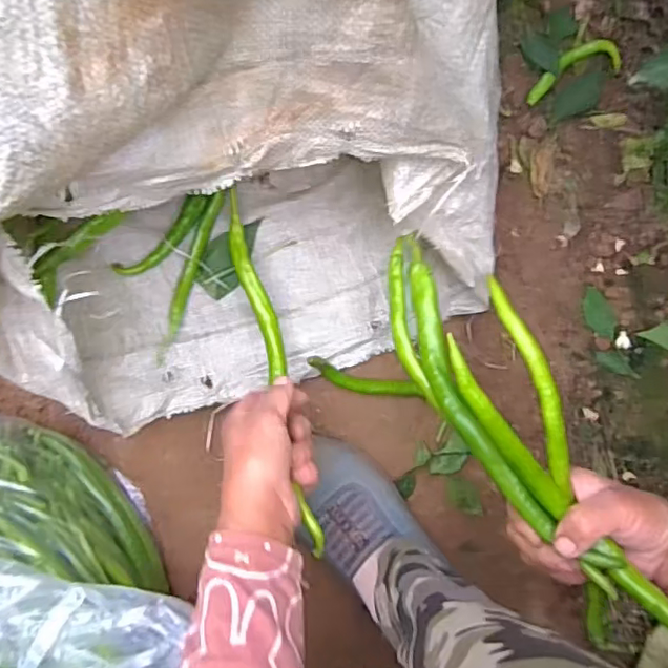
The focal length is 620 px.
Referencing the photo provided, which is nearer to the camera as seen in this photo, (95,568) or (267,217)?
(95,568)

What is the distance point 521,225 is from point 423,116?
0.785 feet

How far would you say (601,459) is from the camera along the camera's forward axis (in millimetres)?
657

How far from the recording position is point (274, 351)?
487 millimetres

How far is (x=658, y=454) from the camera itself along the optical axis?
673 mm

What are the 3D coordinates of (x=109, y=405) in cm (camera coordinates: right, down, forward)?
(-17.5, 5.6, 48.6)

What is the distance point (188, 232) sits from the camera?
51.7cm

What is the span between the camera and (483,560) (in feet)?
1.980

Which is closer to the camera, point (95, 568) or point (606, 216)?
point (95, 568)

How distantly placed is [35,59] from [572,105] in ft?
1.787

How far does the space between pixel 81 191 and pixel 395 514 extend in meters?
0.353

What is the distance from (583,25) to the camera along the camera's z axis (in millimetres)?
634

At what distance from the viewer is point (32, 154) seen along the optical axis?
29.0cm

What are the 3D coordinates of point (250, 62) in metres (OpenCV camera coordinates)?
(-0.050, -0.161, 0.370)

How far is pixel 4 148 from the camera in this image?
28.3 cm

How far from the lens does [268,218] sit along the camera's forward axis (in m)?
0.539

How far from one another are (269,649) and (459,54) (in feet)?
1.326

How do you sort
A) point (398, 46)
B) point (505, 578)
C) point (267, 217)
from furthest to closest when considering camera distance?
point (505, 578), point (267, 217), point (398, 46)

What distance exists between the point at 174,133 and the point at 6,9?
0.118 metres

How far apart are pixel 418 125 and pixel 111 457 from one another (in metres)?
0.393

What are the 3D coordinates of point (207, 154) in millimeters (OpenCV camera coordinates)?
(-80, -114, 395)

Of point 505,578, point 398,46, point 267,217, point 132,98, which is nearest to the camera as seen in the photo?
point 132,98

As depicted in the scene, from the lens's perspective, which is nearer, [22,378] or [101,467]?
[22,378]
